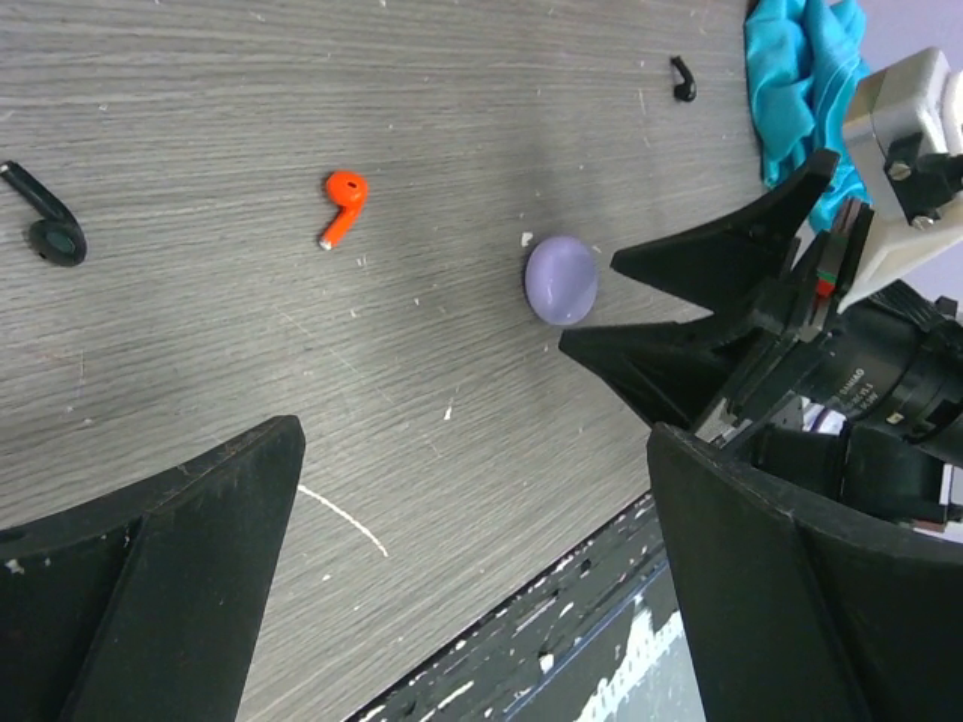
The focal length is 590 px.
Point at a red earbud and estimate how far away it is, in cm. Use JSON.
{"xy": [343, 205], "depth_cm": 23.8}
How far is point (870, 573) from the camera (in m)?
0.065
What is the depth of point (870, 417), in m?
0.244
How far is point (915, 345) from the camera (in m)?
0.229
